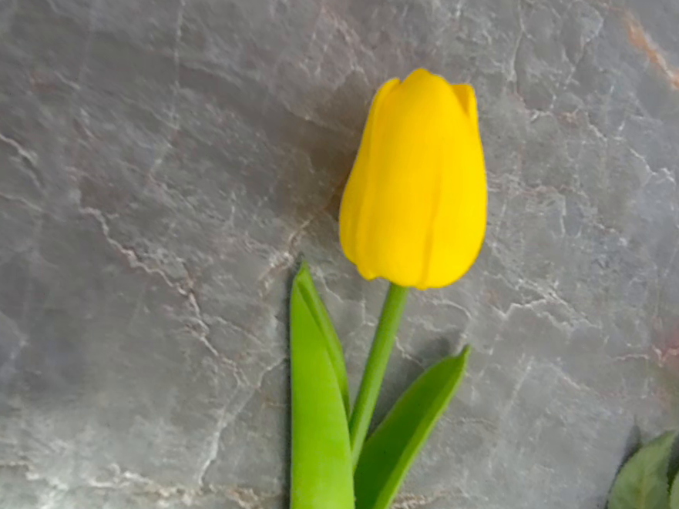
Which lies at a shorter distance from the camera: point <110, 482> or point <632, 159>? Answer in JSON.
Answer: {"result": "point <110, 482>"}
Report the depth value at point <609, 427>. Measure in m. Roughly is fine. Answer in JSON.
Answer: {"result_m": 0.23}
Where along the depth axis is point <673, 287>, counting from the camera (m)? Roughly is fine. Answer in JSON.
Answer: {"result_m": 0.24}
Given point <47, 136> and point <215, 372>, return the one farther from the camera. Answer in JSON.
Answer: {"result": "point <215, 372>"}
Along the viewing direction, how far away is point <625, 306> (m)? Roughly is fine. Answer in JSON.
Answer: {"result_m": 0.22}
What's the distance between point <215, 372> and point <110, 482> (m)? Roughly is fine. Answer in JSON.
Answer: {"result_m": 0.03}
